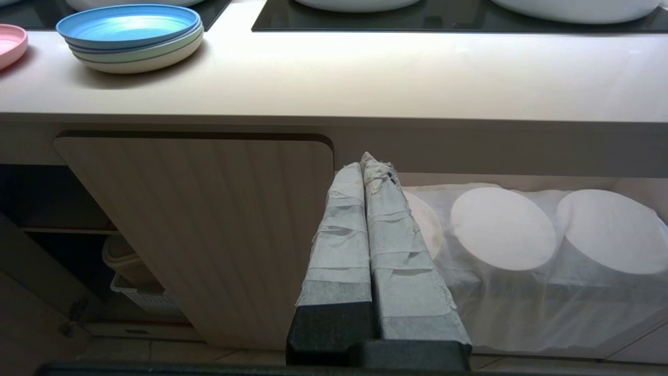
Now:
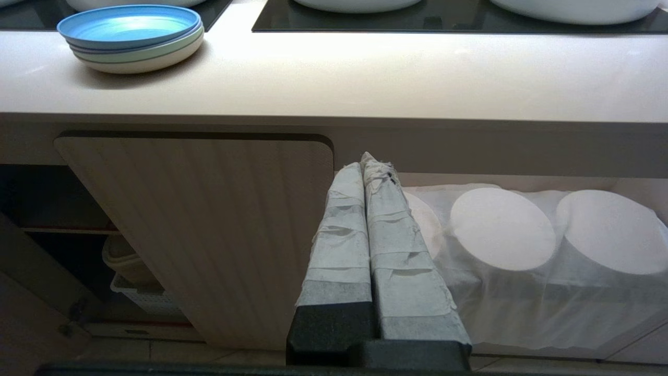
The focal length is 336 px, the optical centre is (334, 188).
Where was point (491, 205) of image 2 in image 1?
[491, 205]
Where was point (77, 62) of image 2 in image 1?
[76, 62]
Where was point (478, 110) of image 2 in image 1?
[479, 110]
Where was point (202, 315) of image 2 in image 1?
[202, 315]
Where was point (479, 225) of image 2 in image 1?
[480, 225]
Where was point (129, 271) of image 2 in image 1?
[129, 271]
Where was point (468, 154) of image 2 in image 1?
[468, 154]
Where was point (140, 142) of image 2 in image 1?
[140, 142]
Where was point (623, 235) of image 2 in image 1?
[623, 234]
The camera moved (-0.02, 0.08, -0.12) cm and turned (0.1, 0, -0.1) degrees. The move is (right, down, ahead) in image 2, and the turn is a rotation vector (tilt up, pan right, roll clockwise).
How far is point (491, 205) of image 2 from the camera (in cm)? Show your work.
Same point in image 1: (491, 205)
Lens distortion: small
Without the rotation = (491, 205) rotated by (-0.1, 0, 0.1) degrees = (491, 206)
Parallax in y = 206 - 205 = 1 px, too small to triangulate
Depth by eye ≈ 80.4 cm
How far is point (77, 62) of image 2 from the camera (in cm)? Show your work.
Same point in image 1: (76, 62)
Lens distortion: small
Without the rotation = (76, 62) rotated by (-0.1, 0, 0.1) degrees = (76, 62)
Parallax in x = 76 - 77 = -1 px, too small to triangulate
Depth by eye ≈ 52.4 cm
